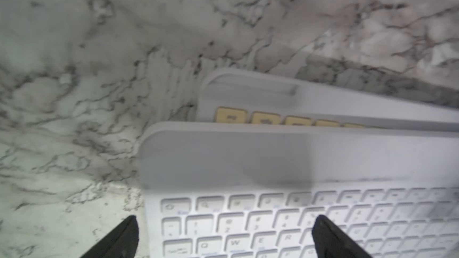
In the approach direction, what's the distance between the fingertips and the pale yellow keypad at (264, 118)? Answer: Approx. 1.3cm.
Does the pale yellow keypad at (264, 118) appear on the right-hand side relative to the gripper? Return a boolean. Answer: True
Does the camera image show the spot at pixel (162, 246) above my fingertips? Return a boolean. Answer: False.
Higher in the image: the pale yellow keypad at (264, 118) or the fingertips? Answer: The pale yellow keypad at (264, 118).
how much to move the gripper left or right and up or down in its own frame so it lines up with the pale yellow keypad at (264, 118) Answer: Right by 1.9cm; up by 5.2cm.
